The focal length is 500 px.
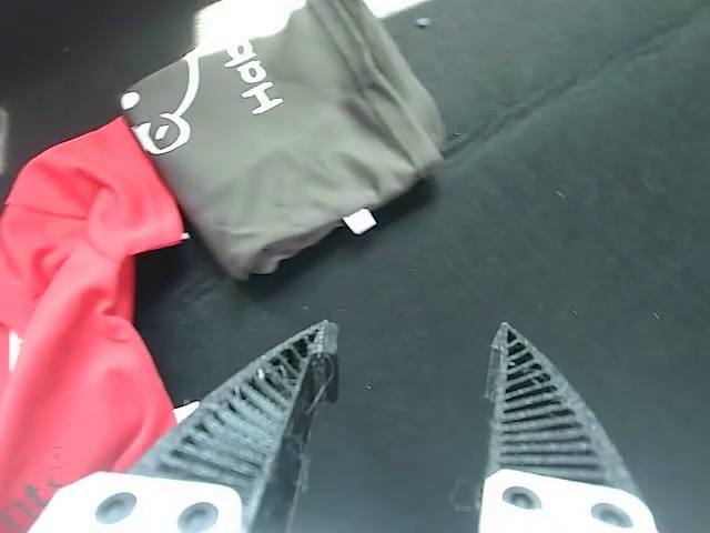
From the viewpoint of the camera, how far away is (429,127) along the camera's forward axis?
0.32m

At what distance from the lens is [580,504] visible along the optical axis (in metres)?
0.07

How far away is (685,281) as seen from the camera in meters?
0.34

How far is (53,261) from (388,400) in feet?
0.75

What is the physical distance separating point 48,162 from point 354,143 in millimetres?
193

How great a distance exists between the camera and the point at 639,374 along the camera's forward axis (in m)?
0.33

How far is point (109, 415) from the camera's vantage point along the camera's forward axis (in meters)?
0.29

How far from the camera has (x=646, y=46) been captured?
0.37m

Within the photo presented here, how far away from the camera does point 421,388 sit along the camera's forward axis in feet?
1.05

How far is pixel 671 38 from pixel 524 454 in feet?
1.32

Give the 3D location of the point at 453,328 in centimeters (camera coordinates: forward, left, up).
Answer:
(32.7, -5.6, -4.0)

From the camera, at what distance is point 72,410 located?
11.48 inches

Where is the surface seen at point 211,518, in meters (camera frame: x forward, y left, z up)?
(0.073, 0.023, -0.036)

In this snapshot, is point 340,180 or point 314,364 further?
point 340,180

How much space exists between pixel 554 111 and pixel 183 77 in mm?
255

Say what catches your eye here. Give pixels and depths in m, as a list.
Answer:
- folded grey shirt [301,156]: 0.321 m

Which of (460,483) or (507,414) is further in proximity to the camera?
(460,483)
